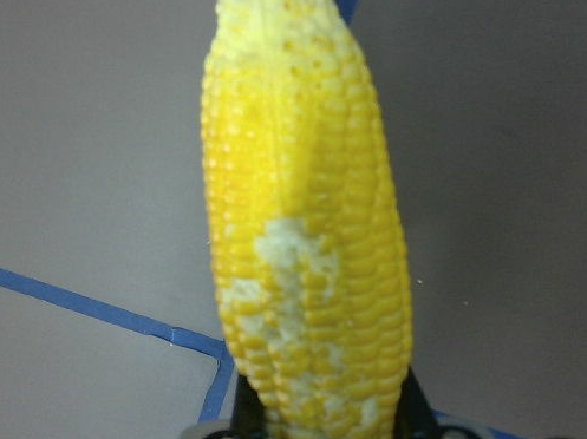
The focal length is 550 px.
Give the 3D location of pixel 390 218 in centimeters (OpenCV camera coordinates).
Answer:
(2.1, 0.0, 12.2)

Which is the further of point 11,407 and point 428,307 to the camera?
point 11,407

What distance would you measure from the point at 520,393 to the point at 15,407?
10.77 inches

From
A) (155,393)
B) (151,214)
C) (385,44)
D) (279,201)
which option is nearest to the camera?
(279,201)

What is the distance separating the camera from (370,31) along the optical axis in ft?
0.840

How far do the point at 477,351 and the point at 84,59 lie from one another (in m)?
0.246

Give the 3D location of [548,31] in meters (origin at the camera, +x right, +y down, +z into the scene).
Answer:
(0.117, -0.087, 0.252)

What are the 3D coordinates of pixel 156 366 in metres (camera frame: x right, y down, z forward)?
(-0.074, 0.079, 0.298)

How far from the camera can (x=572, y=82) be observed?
25.6 cm

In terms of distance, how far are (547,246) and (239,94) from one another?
0.213 m

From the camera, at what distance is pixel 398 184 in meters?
0.270

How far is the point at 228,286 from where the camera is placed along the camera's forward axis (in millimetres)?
122

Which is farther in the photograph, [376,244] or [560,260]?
[560,260]

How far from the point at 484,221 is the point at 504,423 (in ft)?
0.355

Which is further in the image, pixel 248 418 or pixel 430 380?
pixel 430 380

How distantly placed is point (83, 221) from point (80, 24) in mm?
99

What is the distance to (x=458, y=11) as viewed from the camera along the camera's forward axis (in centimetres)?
25.2

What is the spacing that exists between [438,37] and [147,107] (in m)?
0.144

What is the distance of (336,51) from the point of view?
0.113 metres

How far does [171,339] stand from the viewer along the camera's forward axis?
0.966 feet

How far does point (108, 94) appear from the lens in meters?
0.268

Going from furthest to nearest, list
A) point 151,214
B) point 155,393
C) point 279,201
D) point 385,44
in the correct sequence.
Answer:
1. point 155,393
2. point 151,214
3. point 385,44
4. point 279,201

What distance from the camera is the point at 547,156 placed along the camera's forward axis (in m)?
0.263
